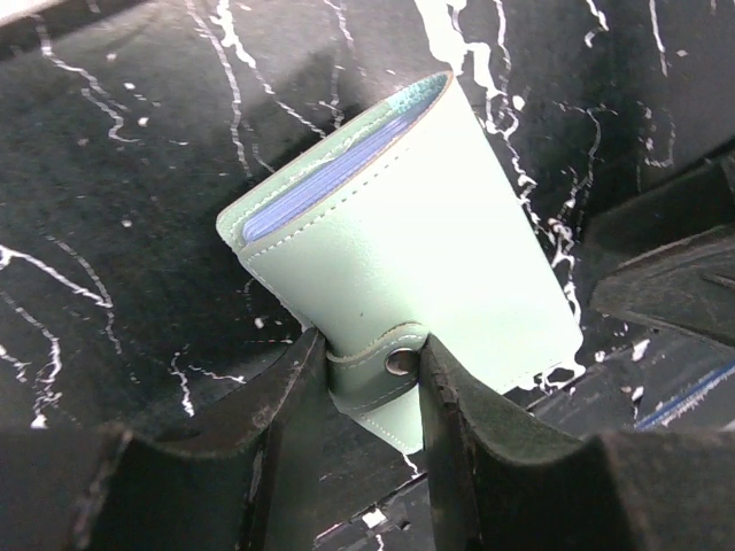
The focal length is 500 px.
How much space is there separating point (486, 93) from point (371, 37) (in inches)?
1.81

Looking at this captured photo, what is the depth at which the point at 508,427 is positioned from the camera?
77 millimetres

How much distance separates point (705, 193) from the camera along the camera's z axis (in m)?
0.19

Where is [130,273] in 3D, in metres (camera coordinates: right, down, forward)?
(-0.071, 0.000, 0.150)

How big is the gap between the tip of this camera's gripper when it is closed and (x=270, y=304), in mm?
42

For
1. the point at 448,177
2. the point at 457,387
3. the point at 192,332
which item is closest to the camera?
the point at 457,387

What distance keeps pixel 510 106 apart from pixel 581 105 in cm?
3.3

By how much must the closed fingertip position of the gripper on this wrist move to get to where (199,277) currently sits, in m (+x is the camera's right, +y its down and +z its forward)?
(-0.055, -0.019, 0.009)

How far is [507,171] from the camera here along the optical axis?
0.612ft

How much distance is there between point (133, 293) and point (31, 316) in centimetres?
2.8

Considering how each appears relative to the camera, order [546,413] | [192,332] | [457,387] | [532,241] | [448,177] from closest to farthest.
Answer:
[457,387] → [448,177] → [532,241] → [192,332] → [546,413]

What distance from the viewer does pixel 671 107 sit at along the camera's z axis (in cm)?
20.5

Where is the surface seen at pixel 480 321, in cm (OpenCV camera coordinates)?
(3.4, 1.4, 14.7)

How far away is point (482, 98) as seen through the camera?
17.1 cm

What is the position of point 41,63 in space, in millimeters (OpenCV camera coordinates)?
(-80, -52, 124)

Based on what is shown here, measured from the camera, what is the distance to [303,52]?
0.475 ft

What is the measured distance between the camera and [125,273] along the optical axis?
15.0 cm

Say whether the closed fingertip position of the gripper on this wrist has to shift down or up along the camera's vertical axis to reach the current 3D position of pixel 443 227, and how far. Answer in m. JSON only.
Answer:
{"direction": "up", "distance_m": 0.031}

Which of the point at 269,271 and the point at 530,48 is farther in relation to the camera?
the point at 530,48

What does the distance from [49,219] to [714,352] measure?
344 millimetres

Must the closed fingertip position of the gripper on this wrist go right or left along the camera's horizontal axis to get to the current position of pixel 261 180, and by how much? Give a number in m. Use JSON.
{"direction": "left", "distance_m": 0.034}

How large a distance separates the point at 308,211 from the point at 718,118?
20.8 centimetres

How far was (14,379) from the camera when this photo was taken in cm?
15.0

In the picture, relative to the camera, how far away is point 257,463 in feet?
0.17

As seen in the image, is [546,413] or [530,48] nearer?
[530,48]

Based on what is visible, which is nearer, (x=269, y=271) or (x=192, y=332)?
(x=269, y=271)

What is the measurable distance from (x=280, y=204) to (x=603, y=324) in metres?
0.18
